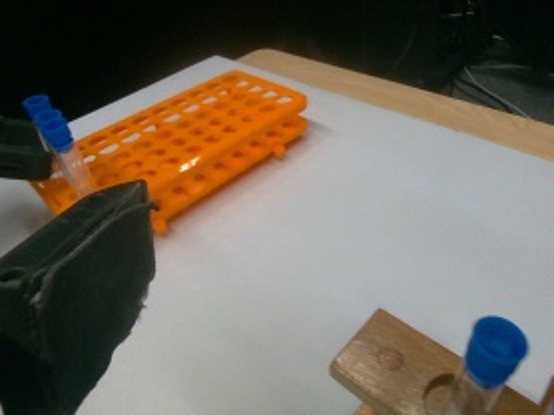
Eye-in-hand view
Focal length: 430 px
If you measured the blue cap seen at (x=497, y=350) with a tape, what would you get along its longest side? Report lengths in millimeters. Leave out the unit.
21
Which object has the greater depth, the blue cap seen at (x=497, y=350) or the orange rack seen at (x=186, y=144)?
orange rack
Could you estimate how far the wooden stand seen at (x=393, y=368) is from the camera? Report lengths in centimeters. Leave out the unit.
16.7
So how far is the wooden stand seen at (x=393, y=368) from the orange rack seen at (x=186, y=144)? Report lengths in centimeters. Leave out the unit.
27.6
